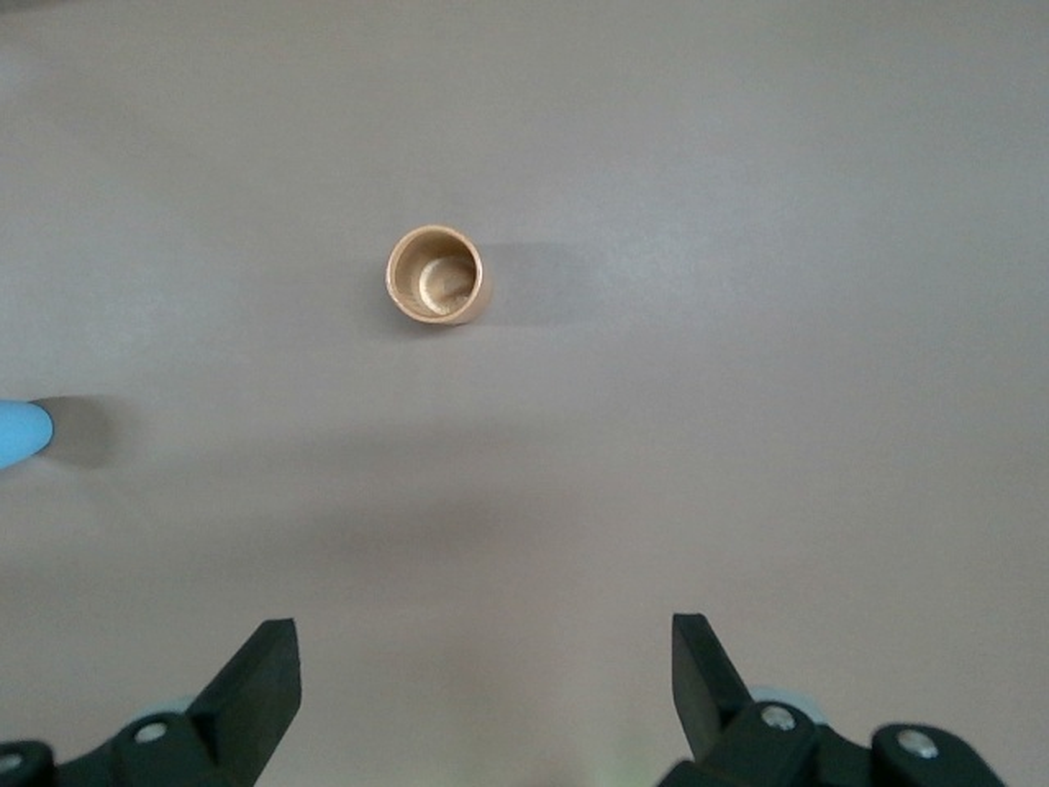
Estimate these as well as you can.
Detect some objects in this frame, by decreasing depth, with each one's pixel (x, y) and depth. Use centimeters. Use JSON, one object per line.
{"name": "blue plastic object", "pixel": [25, 427], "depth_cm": 63.8}
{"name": "wooden cup", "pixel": [435, 274], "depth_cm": 62.8}

